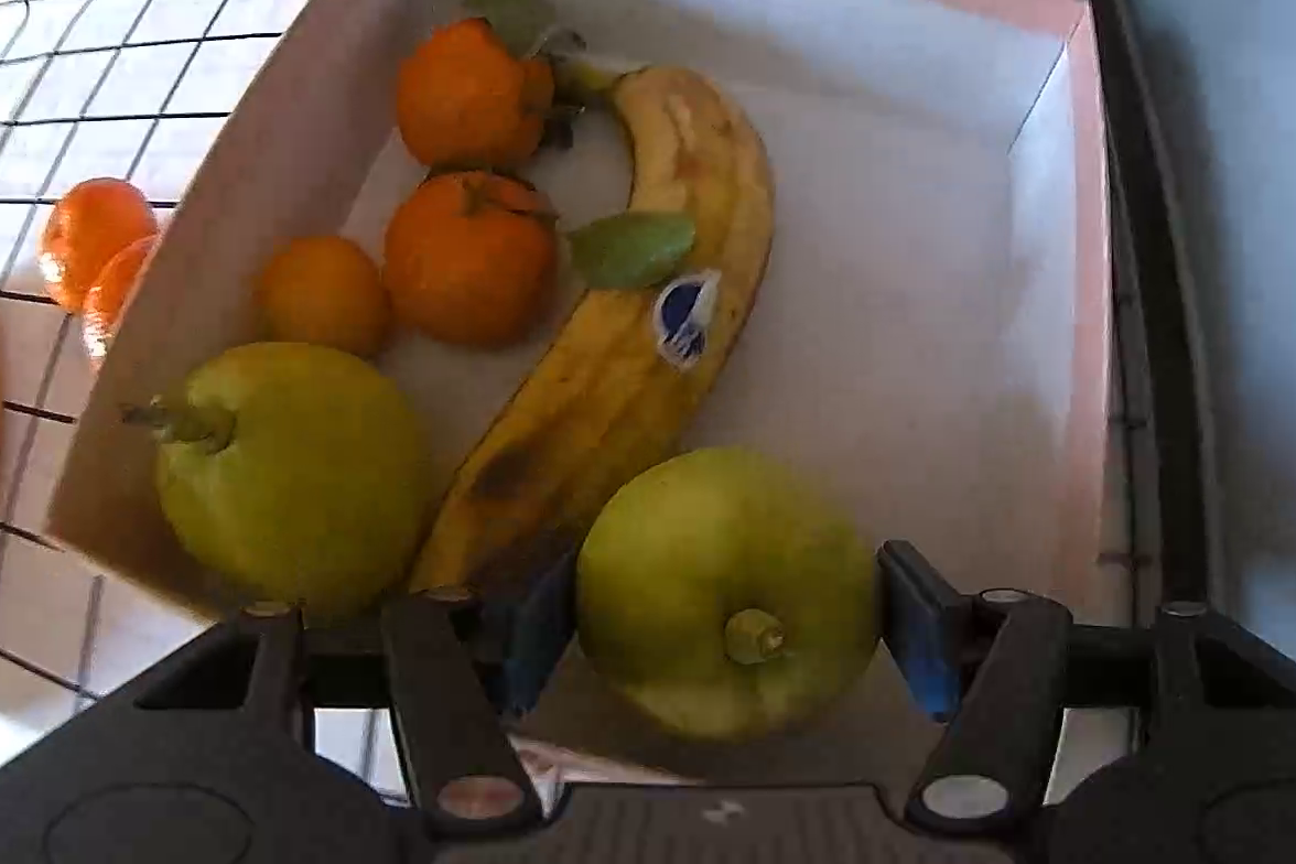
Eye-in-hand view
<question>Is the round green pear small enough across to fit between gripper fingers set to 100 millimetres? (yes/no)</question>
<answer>yes</answer>
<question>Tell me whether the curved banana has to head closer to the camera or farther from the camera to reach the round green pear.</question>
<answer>closer</answer>
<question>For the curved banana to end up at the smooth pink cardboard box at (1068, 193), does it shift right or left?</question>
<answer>right</answer>
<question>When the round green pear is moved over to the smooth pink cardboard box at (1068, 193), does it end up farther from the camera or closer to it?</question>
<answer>farther</answer>
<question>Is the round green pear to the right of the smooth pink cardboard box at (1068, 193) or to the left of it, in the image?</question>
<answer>left</answer>
